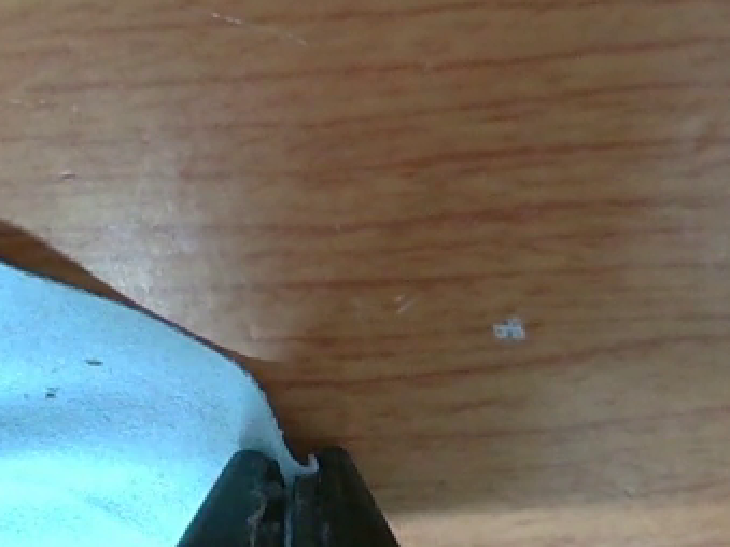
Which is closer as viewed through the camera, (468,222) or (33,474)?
(468,222)

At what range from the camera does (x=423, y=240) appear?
0.081 metres

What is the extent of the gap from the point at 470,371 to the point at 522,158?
0.024 meters

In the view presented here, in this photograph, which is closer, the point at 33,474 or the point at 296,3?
the point at 296,3

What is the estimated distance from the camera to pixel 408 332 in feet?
0.284

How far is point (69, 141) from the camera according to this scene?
78 millimetres

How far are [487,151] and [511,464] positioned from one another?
3.6cm

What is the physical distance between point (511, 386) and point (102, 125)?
48mm

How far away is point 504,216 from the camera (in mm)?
79

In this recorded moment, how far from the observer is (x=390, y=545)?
0.073m

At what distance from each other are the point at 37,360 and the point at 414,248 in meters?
0.044

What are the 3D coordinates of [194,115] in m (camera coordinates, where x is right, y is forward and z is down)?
(-0.016, 0.076, -0.015)

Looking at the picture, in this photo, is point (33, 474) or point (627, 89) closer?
point (627, 89)

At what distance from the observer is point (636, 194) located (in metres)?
0.077

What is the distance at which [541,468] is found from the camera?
9.4 cm

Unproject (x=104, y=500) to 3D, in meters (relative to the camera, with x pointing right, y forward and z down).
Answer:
(-0.031, 0.102, 0.027)

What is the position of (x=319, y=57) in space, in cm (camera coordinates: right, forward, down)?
(-0.4, 7.2, -1.9)

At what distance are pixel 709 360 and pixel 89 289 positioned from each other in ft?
0.204

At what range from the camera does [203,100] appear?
2.96 inches

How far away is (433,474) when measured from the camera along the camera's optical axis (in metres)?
0.096

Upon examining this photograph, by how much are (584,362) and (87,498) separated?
60mm
